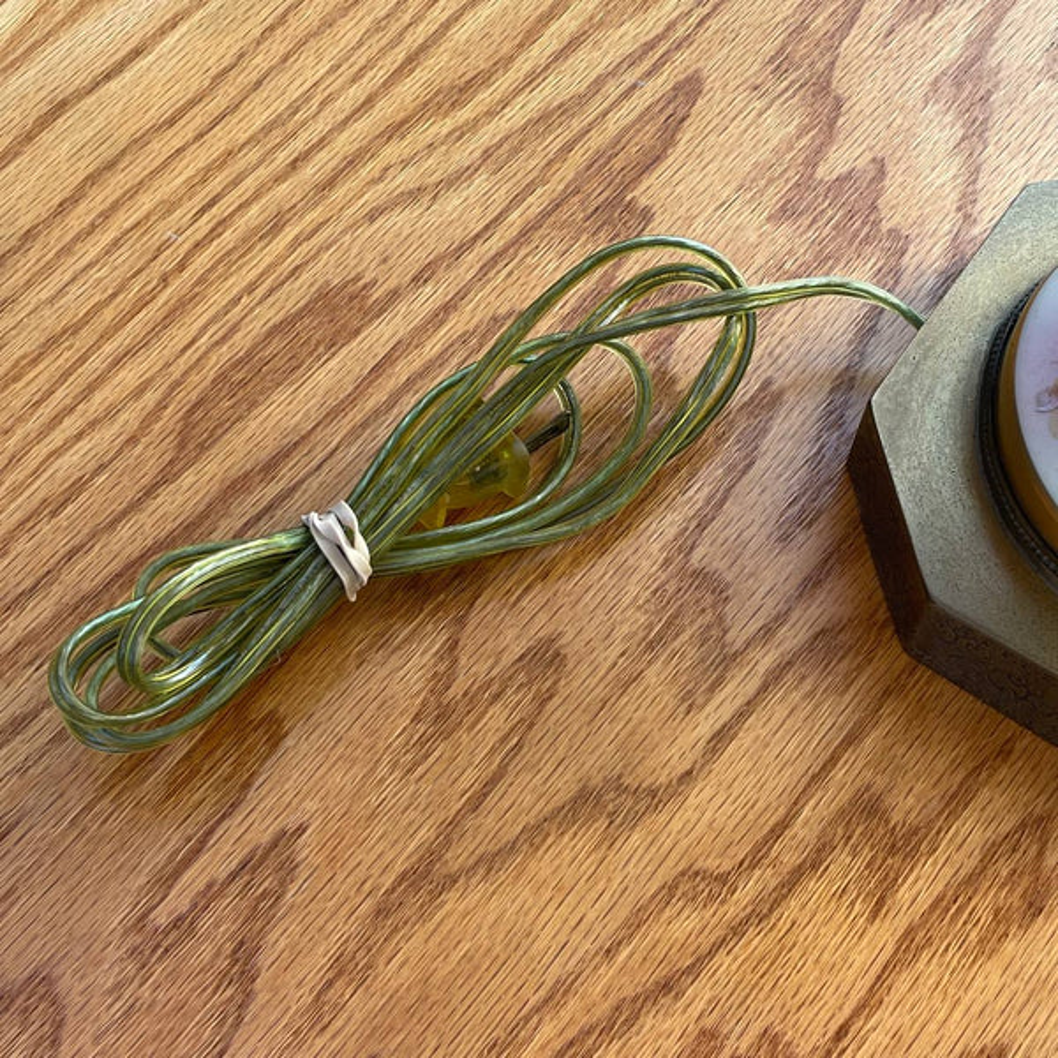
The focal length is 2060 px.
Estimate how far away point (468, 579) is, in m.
0.595
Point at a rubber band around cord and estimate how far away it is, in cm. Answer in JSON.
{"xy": [341, 545], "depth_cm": 55.5}
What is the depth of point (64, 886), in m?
0.566
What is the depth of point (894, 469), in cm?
56.6
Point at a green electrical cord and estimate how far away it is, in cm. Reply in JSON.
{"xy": [415, 484], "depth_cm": 56.7}
